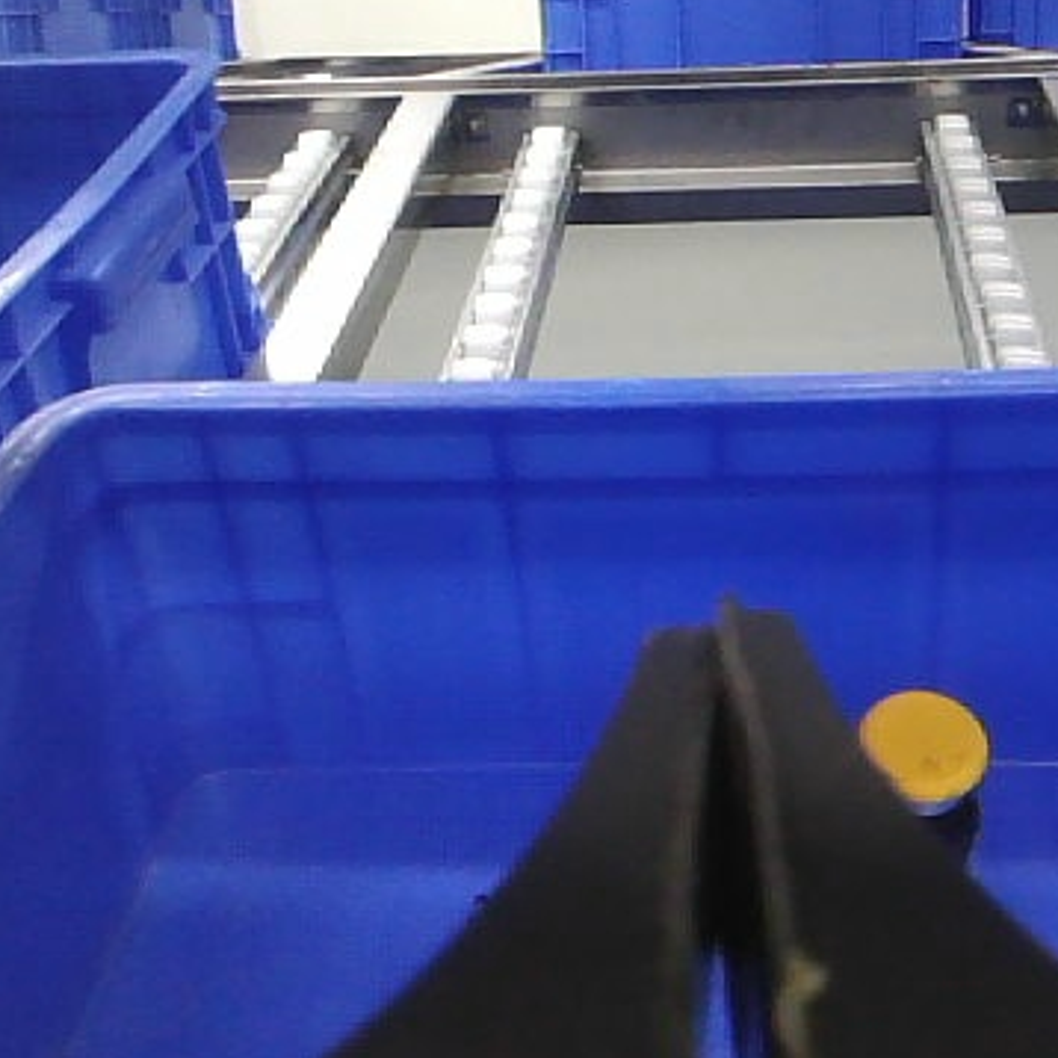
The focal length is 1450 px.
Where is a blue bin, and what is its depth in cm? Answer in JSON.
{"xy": [243, 669], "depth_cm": 51.0}
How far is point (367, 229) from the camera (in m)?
0.92
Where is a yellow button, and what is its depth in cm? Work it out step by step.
Location: (920, 737)
Edges: (883, 701), (971, 789)
Size in pixels = sqrt((971 - 883)^2 + (789 - 701)^2) = 124 px
Physical size: about 3.7 cm
Depth = focal length * physical size / size in pixels = 1450 * 3.7 / 124 = 43.3 cm
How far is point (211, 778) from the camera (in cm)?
53.0
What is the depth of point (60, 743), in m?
0.45
